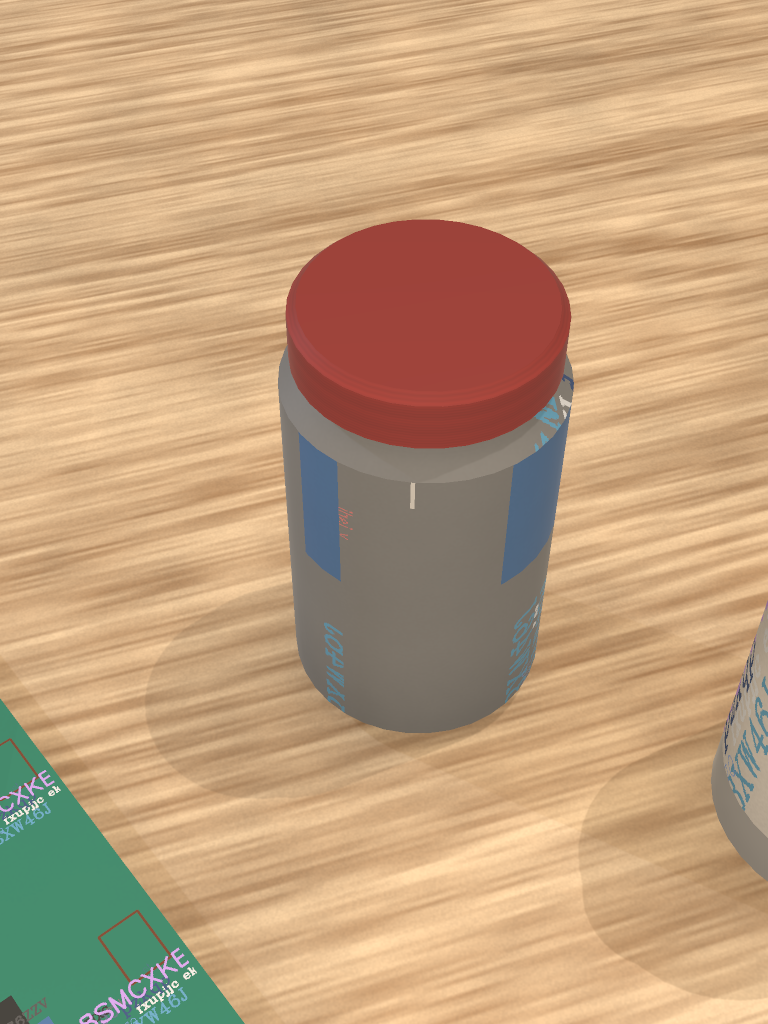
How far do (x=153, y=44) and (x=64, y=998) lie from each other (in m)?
0.397

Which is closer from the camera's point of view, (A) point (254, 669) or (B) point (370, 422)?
(B) point (370, 422)

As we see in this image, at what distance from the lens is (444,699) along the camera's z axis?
322 mm

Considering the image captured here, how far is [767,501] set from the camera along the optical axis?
15.36 inches

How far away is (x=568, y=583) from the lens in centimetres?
37.0

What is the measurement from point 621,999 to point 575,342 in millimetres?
211

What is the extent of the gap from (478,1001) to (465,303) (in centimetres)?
14.7

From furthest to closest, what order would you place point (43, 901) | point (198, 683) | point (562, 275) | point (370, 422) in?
point (562, 275) > point (198, 683) > point (43, 901) > point (370, 422)

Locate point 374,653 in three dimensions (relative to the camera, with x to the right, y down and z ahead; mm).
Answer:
(-2, 32, 311)

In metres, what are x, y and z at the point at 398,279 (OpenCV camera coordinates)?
(0.003, -0.046, 0.275)

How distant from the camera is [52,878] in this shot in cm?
29.4

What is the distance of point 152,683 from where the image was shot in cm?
34.8

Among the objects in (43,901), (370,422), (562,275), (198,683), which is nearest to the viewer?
(370,422)

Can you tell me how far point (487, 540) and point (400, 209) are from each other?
227 mm

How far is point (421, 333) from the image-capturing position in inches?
10.42

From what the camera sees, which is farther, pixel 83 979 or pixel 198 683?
pixel 198 683

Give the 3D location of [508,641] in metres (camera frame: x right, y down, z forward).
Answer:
(0.029, 0.030, 0.317)

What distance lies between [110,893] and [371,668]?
0.245ft

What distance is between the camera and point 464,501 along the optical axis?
10.67 inches

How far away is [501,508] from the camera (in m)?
0.277

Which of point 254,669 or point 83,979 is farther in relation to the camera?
point 254,669

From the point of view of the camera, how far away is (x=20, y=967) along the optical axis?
28.1 centimetres

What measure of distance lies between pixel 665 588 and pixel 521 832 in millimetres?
84
